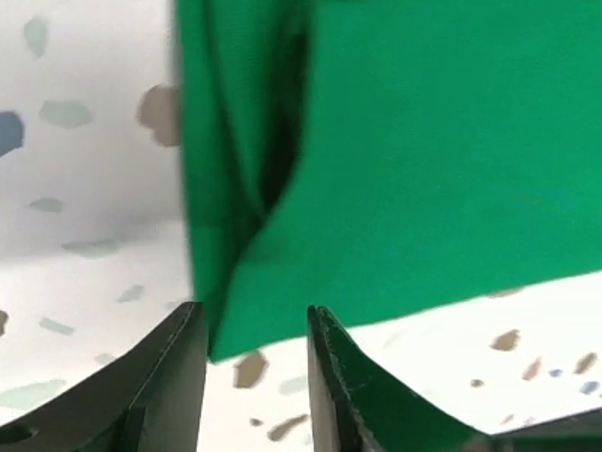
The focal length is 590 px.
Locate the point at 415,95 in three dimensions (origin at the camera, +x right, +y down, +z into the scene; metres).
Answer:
(0.032, -0.037, 0.166)

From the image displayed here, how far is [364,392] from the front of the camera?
0.09 m

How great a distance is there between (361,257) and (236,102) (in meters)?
0.08

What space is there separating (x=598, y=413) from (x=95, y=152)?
35.4 centimetres

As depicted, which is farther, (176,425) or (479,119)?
(479,119)

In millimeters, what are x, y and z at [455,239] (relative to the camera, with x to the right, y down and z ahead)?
(55, 5, 211)

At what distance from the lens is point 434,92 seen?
0.17 m

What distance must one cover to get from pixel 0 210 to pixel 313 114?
3.27 inches

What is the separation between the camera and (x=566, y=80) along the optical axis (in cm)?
18.4

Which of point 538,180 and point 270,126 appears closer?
point 270,126

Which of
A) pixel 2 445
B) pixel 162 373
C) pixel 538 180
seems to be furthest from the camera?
pixel 538 180

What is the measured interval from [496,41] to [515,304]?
0.434 feet

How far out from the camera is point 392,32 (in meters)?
0.15

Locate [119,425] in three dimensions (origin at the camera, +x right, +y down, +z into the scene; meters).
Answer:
(-0.023, 0.026, 0.075)

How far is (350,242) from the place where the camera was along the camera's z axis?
0.19 meters

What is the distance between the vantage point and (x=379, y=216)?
7.47 inches

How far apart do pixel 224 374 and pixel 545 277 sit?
14.0 cm

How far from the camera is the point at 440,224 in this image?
203 millimetres

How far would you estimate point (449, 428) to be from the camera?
7.4 centimetres

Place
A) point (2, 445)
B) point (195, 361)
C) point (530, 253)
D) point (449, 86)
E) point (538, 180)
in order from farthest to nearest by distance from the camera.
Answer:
1. point (530, 253)
2. point (538, 180)
3. point (449, 86)
4. point (195, 361)
5. point (2, 445)

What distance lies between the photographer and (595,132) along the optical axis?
20.0 cm

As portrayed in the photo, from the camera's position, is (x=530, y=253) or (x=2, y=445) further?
(x=530, y=253)

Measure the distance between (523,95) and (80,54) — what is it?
0.13 metres
